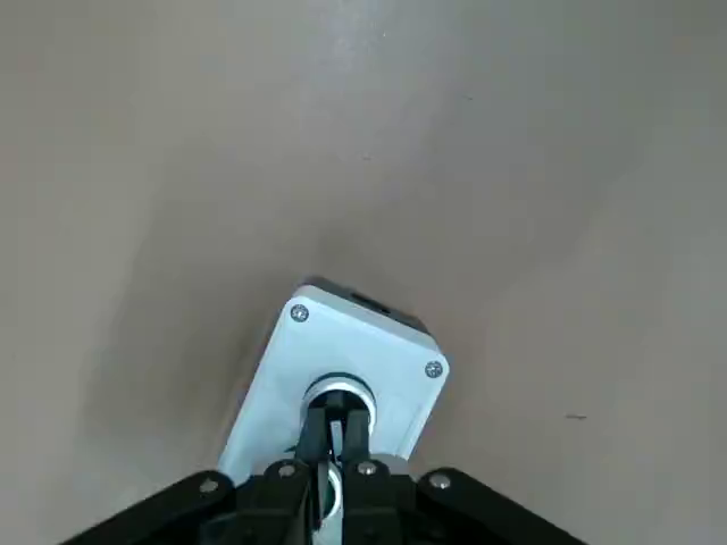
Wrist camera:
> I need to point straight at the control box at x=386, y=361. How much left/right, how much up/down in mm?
right by 17, then up by 19
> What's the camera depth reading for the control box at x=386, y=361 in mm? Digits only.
171
